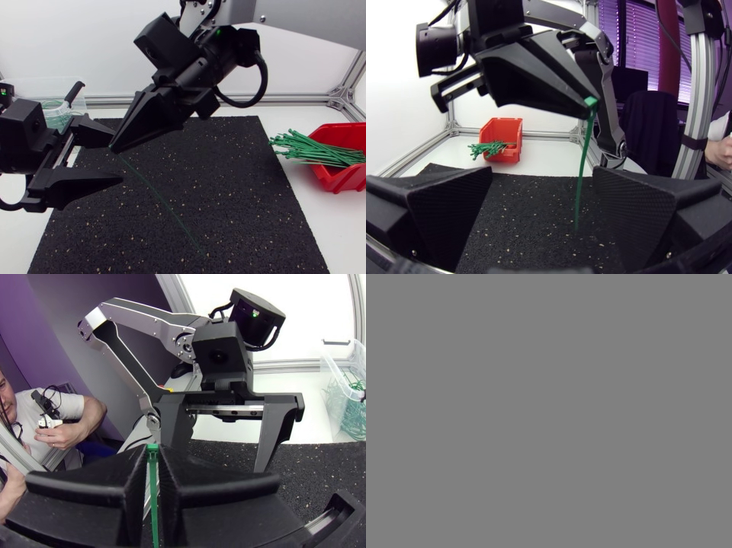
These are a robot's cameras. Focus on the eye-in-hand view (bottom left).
Query: The surface at (121, 280) further away than the surface at (148, 400)? (yes/no)
Result: yes
Query: Report the depth value at the surface at (294, 477). Report lengths in inches. Number only.
Result: 11.8
Query: Given the surface at (48, 348) and the surface at (65, 374), return the one closer to the camera.
Result: surface at (48, 348)
Query: I want to know how far the surface at (292, 468) is from the camera. Report lengths in inches. Number only.
Result: 12.4
